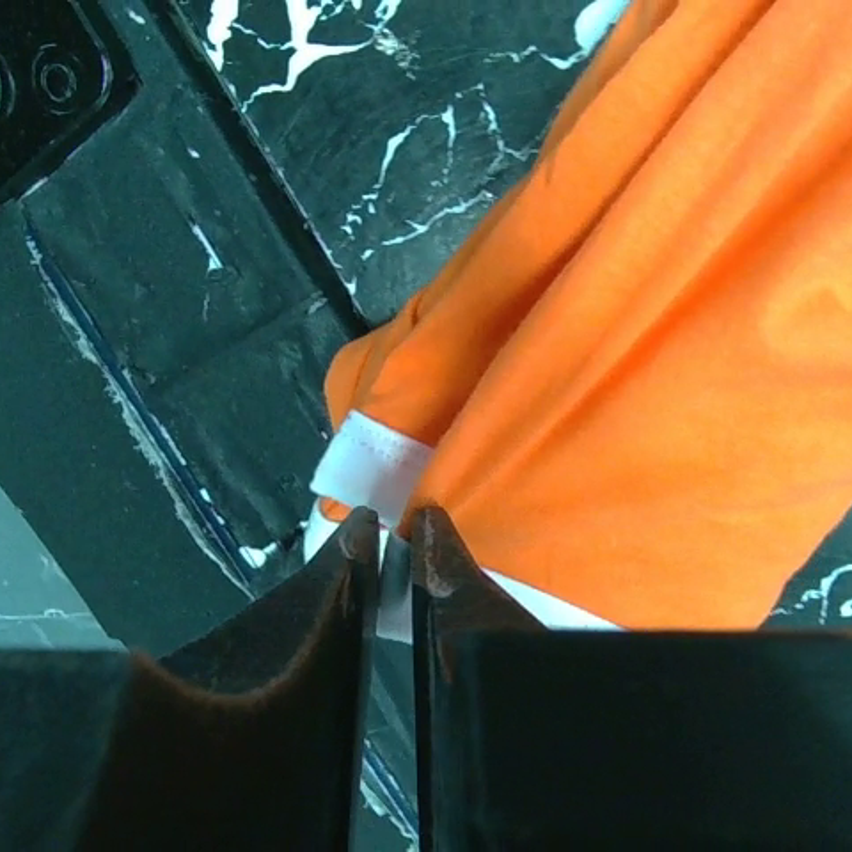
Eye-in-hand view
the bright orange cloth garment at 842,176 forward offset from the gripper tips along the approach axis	3.3 cm
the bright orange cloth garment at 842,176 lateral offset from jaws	7.7 cm right
